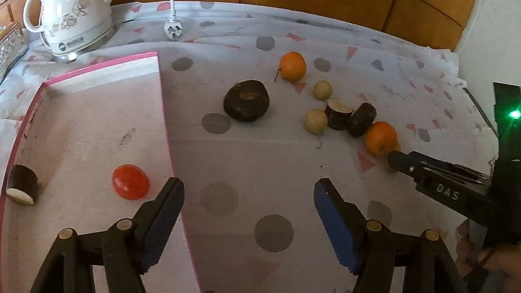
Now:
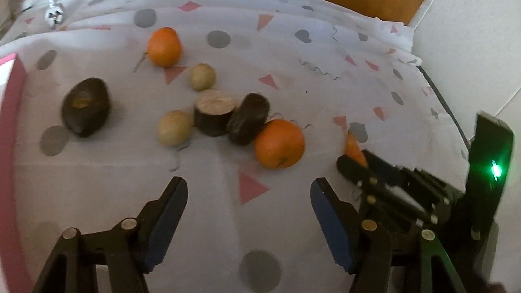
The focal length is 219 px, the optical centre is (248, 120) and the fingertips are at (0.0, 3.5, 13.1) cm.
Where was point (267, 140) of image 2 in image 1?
[375, 133]
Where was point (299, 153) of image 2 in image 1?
[394, 143]
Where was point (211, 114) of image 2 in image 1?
[341, 112]
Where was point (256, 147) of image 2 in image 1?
[366, 138]
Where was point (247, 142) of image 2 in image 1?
[360, 134]
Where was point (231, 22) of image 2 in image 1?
[328, 52]
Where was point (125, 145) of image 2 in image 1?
[281, 130]
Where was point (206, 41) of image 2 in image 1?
[314, 65]
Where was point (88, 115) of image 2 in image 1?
[256, 105]
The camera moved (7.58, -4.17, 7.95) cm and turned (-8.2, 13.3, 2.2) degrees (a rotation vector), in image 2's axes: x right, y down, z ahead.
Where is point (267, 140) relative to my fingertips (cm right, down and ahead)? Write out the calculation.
Match in image 1: (375, 133)
Lens distortion: too large to triangulate
Depth by eye ≈ 15.6 cm
Right of the camera = (x − centre x) × depth ÷ focal length = (267 − 248) × 15.6 ÷ 219 = 1.4 cm
Down from the camera = (y − centre y) × depth ÷ focal length = (140 − 120) × 15.6 ÷ 219 = 1.4 cm
Offset = (right, down, depth) − fingertips = (1.4, 1.4, 15.6) − (0.0, 3.5, 13.1) = (1.4, -2.1, 2.5) cm
Would the fingertips close on that exact spot? no
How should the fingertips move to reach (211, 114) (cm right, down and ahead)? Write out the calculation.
Match in image 1: (341, 112)
Lens distortion: too large to triangulate
Depth by eye ≈ 16.5 cm
Right of the camera = (x − centre x) × depth ÷ focal length = (211 − 248) × 16.5 ÷ 219 = -2.8 cm
Down from the camera = (y − centre y) × depth ÷ focal length = (114 − 120) × 16.5 ÷ 219 = -0.5 cm
Offset = (right, down, depth) − fingertips = (-2.8, -0.5, 16.5) − (0.0, 3.5, 13.1) = (-2.8, -4.0, 3.4) cm
Would the fingertips close on that exact spot? no
